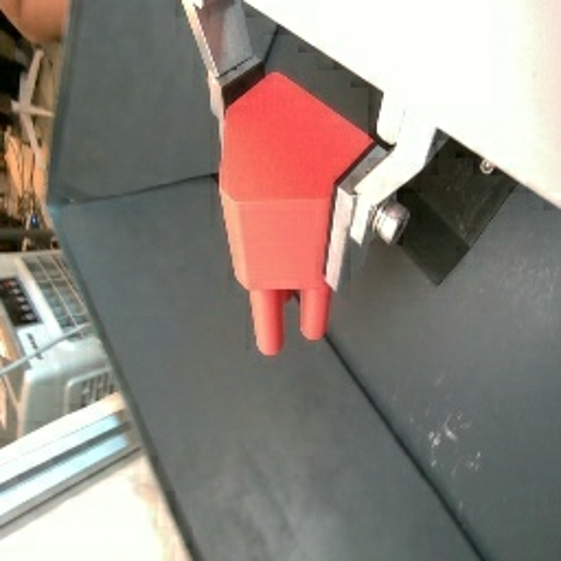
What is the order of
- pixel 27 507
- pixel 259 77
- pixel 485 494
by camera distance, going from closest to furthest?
pixel 259 77
pixel 485 494
pixel 27 507

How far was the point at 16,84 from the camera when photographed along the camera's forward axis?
234.2 cm

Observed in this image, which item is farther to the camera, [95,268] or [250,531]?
[95,268]

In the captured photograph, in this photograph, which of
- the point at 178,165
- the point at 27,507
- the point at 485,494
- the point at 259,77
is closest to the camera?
the point at 259,77

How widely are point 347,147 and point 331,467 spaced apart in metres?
0.280

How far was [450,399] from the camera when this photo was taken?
311 mm

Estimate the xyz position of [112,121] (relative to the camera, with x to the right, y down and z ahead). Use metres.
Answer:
(-0.207, -0.153, 0.436)

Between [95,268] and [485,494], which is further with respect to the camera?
[95,268]

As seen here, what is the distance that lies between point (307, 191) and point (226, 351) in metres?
0.296

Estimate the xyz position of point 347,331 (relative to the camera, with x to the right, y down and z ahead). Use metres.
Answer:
(0.079, 0.042, 0.371)

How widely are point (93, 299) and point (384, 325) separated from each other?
34.6 centimetres

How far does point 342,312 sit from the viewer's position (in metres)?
0.372

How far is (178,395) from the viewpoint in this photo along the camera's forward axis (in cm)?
37.5

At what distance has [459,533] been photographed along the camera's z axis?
1.004 feet

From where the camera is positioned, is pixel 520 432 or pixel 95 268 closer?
pixel 520 432

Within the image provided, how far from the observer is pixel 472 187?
28.0cm

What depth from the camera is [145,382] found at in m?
0.384

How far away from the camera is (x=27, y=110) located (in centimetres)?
223.3

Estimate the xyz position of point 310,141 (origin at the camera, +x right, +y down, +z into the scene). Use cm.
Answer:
(1.3, -3.6, 11.9)

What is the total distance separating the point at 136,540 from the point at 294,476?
208mm

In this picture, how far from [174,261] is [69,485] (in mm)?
219

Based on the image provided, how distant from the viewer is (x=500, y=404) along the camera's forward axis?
0.940ft

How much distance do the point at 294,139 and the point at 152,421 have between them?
323mm
